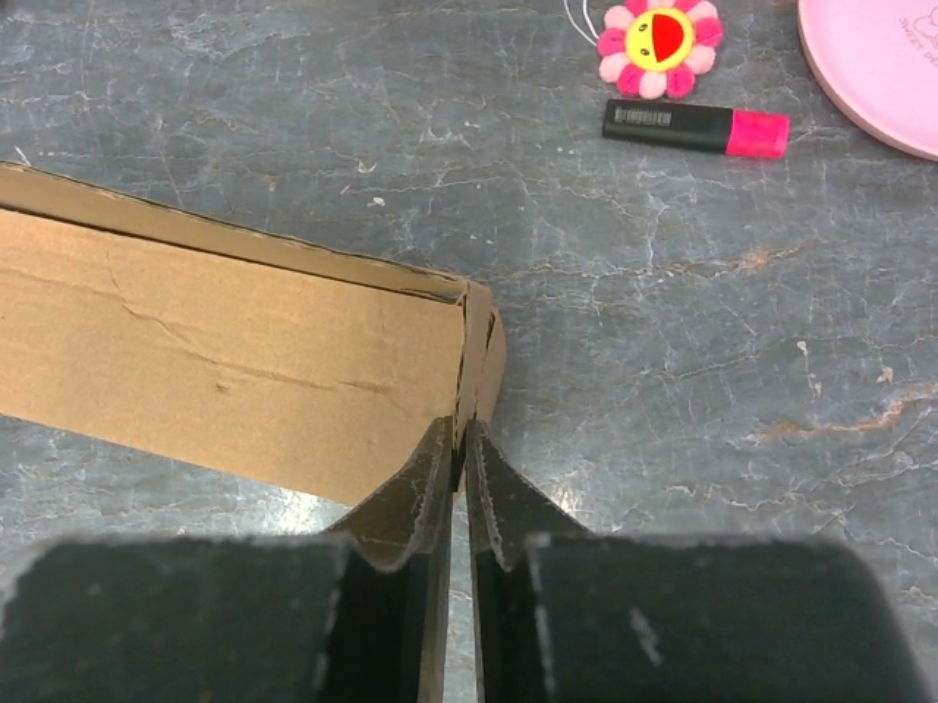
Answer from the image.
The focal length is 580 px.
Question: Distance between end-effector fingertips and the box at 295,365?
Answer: It measures 49 millimeters.

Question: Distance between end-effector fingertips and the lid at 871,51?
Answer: It measures 372 millimeters.

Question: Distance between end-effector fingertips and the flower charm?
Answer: It measures 304 millimeters.

